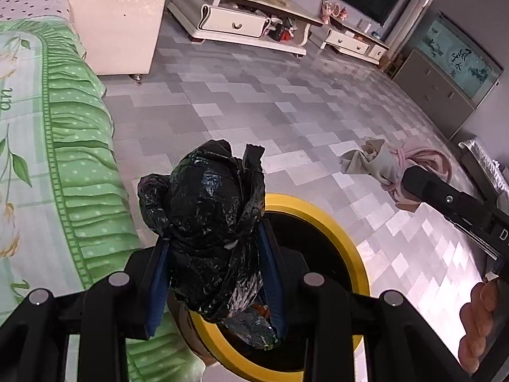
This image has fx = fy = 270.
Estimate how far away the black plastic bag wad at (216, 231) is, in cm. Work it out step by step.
True size ≈ 4.1 cm
Opposite edges: (153, 231), (255, 231)
Size in pixels = 255 − 153 = 102 px
Distance from the camera = focal length × true size ÷ size in pixels = 270 × 4.1 ÷ 102 = 10.9 cm
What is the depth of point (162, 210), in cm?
10.3
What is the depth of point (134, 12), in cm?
106.7
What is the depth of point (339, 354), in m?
0.045
